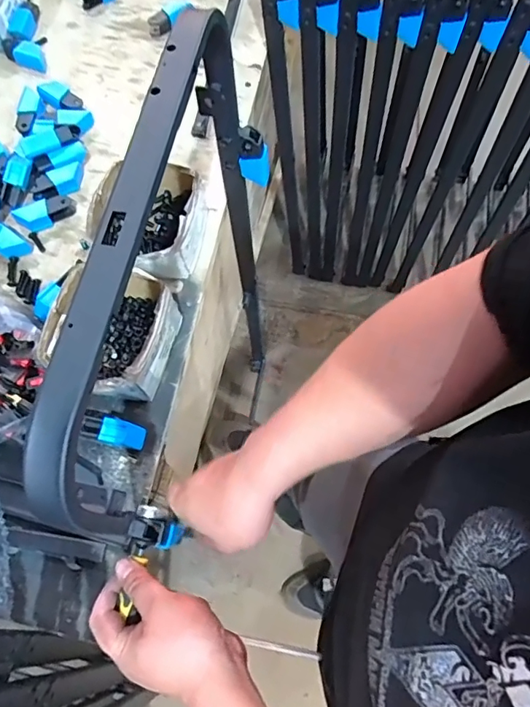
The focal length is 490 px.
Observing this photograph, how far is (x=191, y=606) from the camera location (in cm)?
40.3

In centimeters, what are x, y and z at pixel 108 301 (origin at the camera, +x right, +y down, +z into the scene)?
(-10.8, -3.6, 33.1)

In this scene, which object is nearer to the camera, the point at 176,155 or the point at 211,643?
the point at 211,643

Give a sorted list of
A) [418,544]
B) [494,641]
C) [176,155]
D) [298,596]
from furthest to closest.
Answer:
[298,596], [176,155], [418,544], [494,641]

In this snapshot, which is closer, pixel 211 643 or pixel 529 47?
pixel 211 643

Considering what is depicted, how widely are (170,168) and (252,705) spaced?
626 mm

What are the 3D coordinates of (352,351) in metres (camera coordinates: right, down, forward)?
(0.066, -0.002, 0.383)

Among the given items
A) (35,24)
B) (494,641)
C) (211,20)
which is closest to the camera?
(494,641)

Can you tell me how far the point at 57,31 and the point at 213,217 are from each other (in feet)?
1.854

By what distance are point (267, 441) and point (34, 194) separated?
1.916 feet

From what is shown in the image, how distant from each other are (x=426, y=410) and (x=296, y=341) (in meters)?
1.172

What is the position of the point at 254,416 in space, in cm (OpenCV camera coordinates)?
(-3.4, 17.5, 138.7)

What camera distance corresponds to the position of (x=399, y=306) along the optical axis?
380mm

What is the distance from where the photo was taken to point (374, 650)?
12.23 inches

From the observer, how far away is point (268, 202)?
159.1 cm

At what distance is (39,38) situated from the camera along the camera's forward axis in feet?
2.974

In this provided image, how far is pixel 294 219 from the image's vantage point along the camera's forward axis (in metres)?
1.457

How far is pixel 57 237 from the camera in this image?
725 mm

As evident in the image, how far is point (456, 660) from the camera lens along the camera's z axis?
0.267 metres

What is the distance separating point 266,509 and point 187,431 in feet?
2.123

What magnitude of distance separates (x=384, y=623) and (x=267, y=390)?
1125mm

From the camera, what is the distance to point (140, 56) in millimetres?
897

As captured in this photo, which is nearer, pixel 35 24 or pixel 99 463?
pixel 99 463
